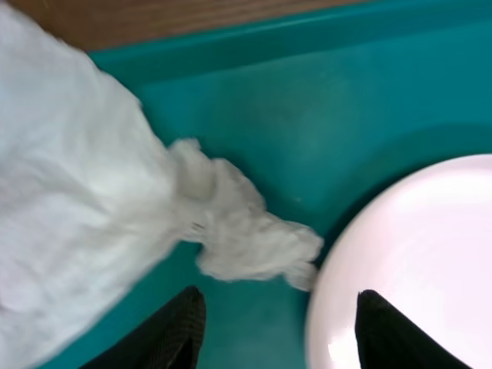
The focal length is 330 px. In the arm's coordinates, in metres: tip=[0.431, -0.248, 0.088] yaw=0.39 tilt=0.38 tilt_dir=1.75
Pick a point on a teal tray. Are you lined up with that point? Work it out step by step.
Teal tray: at (338, 96)
Spot straight below the gripper: (269, 243)
Error right in the image ≈ 0.038 m
Error up in the image ≈ 0.075 m
Image right, in the arm's axes = (cos(yaw), sin(yaw)) = (cos(0.39), sin(0.39)) = (0.925, 0.380)
Image up, in the arm's axes = (-sin(yaw), cos(yaw)) = (-0.380, 0.925)
Move = error right × image right + error up × image up = 0.038 × (0.925, 0.380) + 0.075 × (-0.380, 0.925) = (0.007, 0.084) m
Target = tip + move = (0.431, -0.248) + (0.007, 0.084) = (0.438, -0.164) m
Distance to move = √(0.007² + 0.084²) = 0.084 m
Lined up (within 0.02 m)? 0.084 ≥ 0.02, so no
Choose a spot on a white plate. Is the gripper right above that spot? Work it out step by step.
White plate: at (476, 244)
Spot straight below the gripper: (269, 243)
Error right in the image ≈ 0.118 m
Error up in the image ≈ -0.007 m
Image right, in the arm's axes = (cos(yaw), sin(yaw)) = (cos(0.39), sin(0.39)) = (0.925, 0.380)
Image up, in the arm's axes = (-sin(yaw), cos(yaw)) = (-0.380, 0.925)
Move = error right × image right + error up × image up = 0.118 × (0.925, 0.380) + (-0.007) × (-0.380, 0.925) = (0.112, 0.038) m
Target = tip + move = (0.431, -0.248) + (0.112, 0.038) = (0.543, -0.210) m
Distance to move = √(0.112² + 0.038²) = 0.118 m
Lined up (within 0.02 m)? 0.118 ≥ 0.02, so no
